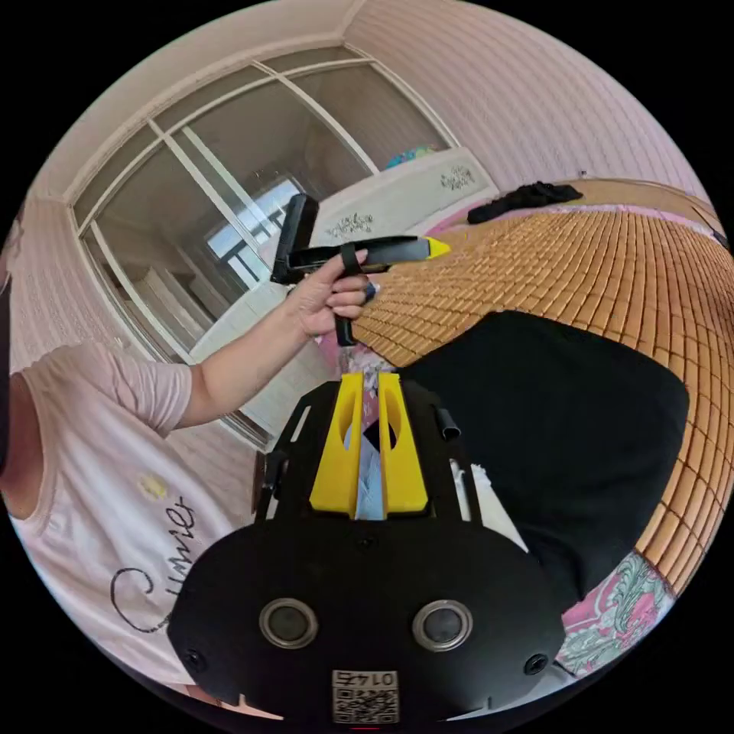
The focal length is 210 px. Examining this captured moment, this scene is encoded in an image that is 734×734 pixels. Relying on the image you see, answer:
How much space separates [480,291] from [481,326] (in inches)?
6.48

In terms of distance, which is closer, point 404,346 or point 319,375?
point 404,346

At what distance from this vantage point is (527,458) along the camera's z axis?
0.517ft

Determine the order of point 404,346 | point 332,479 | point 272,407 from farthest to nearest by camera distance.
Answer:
point 272,407 → point 404,346 → point 332,479

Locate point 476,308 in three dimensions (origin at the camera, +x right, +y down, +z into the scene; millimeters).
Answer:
(210, -130, 377)

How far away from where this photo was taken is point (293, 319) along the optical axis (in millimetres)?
268

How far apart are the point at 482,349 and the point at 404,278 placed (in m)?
0.63

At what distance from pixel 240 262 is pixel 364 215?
2.783 feet

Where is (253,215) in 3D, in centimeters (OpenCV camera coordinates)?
(-74.1, -102.3, 103.3)

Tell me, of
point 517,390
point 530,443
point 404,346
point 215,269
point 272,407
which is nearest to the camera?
point 530,443

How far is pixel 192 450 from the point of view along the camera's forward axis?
103.1 cm

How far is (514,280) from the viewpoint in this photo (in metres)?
0.37

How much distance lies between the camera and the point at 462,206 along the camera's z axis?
4.013 ft

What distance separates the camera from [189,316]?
1147 millimetres

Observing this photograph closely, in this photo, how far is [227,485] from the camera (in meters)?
1.10

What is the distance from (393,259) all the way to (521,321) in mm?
208

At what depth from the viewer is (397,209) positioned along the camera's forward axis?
1.12 meters

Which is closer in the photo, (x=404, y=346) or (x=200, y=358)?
(x=404, y=346)

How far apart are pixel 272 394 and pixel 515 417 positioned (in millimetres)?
1570

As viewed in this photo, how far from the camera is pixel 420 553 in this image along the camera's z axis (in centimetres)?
4.1

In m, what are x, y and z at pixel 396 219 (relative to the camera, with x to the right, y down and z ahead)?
(0.172, -0.982, 1.141)

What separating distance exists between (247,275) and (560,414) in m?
1.60

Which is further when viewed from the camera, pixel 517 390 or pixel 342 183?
pixel 342 183
